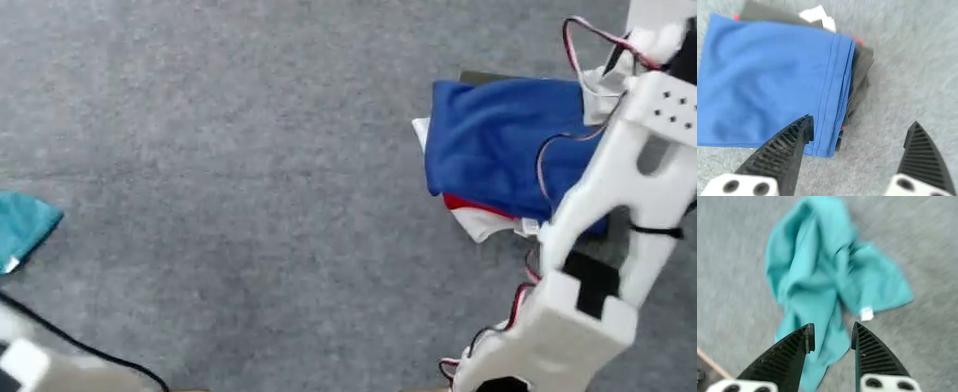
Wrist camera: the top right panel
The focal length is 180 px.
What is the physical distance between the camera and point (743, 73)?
0.188 meters

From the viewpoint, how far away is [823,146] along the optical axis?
21.2 centimetres

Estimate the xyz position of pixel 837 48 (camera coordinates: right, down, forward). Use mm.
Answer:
(13, -50, 191)

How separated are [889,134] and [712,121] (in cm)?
24.3

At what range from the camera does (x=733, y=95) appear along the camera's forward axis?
19.0cm

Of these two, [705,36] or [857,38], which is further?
[857,38]

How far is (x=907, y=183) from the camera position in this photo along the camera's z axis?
2.94 inches

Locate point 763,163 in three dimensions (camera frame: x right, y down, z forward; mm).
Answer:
(-29, 31, 86)

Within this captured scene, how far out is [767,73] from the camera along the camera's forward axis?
19.0 centimetres

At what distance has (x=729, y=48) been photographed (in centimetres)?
19.3

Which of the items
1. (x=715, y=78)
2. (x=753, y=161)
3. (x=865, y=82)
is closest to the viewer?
(x=753, y=161)

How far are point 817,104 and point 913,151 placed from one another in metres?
0.113

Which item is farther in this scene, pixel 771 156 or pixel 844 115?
pixel 844 115

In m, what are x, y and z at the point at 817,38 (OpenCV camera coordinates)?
(-0.008, -0.061, 0.194)

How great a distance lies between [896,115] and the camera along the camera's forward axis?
0.959ft

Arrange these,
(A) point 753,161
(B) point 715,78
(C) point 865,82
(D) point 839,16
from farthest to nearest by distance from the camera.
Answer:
1. (D) point 839,16
2. (C) point 865,82
3. (B) point 715,78
4. (A) point 753,161

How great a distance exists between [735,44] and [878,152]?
0.250 m

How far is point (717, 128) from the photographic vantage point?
0.191 m

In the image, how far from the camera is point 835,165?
0.287 m

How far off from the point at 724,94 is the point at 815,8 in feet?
0.547

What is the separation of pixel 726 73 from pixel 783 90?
0.195 ft

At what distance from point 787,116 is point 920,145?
138mm

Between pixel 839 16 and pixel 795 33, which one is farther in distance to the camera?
pixel 839 16
